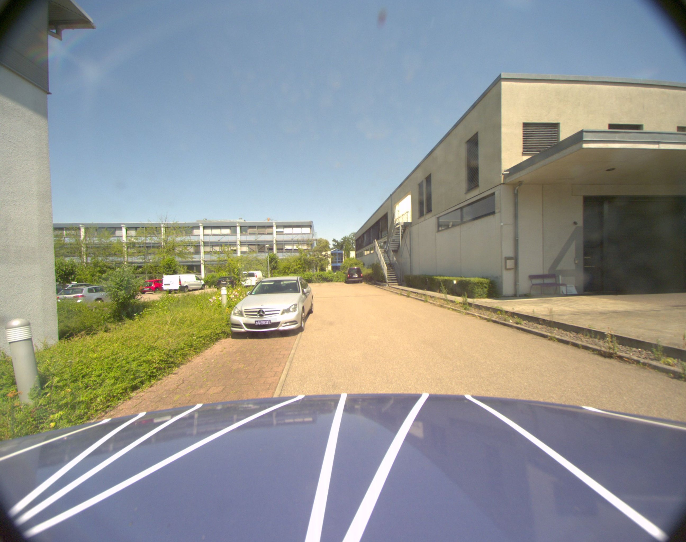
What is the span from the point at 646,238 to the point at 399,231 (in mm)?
15098

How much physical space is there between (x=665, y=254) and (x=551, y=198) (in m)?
6.62

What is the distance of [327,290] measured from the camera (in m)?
21.2

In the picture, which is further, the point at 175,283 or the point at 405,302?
the point at 175,283

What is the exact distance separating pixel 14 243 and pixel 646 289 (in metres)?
22.1

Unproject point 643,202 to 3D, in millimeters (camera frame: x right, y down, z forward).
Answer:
(13307, -3150, 10709)

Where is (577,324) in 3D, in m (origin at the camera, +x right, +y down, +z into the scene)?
(5.76, 1.25, 5.96)

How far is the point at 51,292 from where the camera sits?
242 inches

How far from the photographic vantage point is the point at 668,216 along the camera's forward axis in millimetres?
10997

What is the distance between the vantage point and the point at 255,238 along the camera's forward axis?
4075cm

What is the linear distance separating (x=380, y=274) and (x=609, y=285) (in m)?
13.8

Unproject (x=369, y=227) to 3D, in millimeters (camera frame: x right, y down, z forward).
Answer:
(4004, -7407, 38398)

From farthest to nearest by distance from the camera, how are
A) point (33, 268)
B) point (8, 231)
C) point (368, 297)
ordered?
1. point (368, 297)
2. point (33, 268)
3. point (8, 231)

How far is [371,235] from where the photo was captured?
38.4 metres

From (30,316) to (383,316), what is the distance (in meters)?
9.32

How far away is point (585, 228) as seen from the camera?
1067 cm

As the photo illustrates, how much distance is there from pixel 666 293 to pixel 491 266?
756 centimetres

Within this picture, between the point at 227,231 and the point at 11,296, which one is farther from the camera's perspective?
the point at 227,231

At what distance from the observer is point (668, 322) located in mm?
5847

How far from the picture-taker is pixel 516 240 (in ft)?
32.6

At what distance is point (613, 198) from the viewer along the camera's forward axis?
10.3 m

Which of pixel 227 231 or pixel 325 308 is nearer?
pixel 325 308

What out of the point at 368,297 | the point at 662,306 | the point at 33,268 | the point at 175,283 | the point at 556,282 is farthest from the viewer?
the point at 175,283
